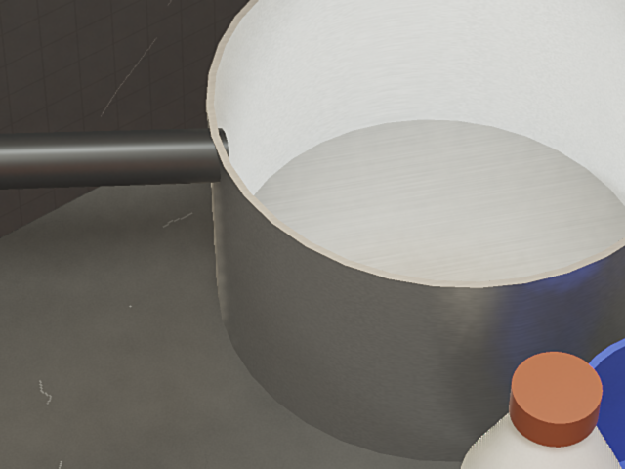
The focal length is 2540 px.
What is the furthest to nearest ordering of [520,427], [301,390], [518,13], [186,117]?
[186,117]
[518,13]
[301,390]
[520,427]

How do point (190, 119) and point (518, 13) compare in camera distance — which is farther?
point (190, 119)

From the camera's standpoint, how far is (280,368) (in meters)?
1.04

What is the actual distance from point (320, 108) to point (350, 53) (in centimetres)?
3.1

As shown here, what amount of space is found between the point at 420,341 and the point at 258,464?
0.333 feet

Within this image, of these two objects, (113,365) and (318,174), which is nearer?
(113,365)

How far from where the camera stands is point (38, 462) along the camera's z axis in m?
1.04

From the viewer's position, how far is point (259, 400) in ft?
3.49

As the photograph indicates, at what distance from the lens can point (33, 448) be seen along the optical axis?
104.5cm

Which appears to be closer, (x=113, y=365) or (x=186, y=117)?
(x=113, y=365)

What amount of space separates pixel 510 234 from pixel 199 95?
0.49m

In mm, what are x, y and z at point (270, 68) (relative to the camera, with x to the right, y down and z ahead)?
(-18, -71, 1093)

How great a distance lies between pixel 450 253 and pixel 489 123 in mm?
80

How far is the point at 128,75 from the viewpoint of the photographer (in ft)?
4.98

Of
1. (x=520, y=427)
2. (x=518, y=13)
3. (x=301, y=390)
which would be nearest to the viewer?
(x=520, y=427)

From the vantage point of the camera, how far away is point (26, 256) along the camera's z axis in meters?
1.11

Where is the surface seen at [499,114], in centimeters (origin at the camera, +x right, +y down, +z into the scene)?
(8.5, -5.5, 115.8)

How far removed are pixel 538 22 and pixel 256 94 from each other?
12.8 cm

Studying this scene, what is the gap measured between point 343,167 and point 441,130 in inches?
2.02

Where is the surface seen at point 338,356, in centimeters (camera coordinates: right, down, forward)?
(1.0, 4.8, 100.8)

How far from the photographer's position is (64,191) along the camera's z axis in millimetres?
1551

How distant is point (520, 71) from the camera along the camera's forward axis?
1.13 m

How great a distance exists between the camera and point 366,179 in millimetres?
1142
